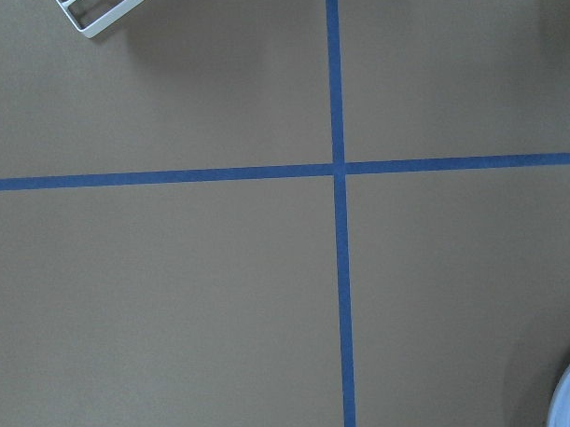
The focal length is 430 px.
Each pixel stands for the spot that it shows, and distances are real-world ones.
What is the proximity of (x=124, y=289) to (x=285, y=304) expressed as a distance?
13.6 centimetres

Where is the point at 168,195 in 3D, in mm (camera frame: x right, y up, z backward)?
(-97, 15, -363)

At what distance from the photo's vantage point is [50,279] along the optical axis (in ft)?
1.207

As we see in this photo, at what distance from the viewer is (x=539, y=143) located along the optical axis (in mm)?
353

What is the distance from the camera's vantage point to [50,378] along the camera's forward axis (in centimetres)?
37.0

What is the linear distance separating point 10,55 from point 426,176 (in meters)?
0.363

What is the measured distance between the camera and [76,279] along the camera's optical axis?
367mm

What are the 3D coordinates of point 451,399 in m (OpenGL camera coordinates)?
(0.139, -0.155, -0.360)

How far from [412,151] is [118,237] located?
0.255m

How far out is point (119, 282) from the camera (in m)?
0.366

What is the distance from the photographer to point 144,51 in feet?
1.187

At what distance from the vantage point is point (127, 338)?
367 mm

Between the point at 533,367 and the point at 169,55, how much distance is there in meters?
0.398

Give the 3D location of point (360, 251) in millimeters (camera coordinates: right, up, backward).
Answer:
(63, -31, -360)

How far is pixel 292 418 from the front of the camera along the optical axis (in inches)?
14.33

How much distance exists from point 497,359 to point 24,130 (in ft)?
1.441

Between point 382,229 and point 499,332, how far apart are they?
128 mm

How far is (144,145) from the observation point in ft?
1.192
